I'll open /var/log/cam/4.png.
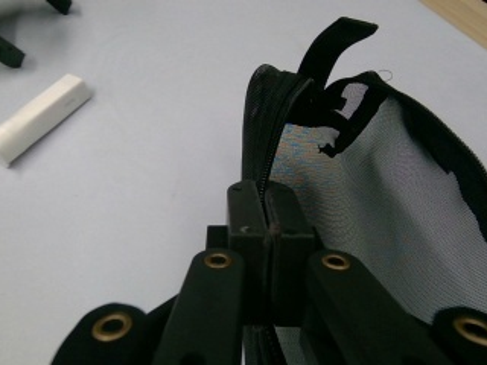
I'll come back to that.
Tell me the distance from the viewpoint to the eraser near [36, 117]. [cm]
23.9 centimetres.
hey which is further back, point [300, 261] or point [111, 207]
Farther: point [111, 207]
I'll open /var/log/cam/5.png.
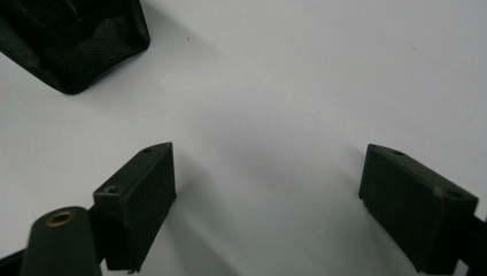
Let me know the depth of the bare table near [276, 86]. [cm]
I'd estimate 13.1 centimetres.
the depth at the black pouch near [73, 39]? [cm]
I'd say 11.3 centimetres.
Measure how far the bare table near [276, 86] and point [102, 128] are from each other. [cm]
Best guess: 8.8 centimetres.
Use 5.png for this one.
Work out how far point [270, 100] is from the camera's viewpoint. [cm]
Approximately 12.6 centimetres.
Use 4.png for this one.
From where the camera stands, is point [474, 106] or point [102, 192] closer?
Going with point [102, 192].
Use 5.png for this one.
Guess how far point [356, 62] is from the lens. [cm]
Maybe 13.8 centimetres.
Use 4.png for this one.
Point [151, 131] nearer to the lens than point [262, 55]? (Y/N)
Y
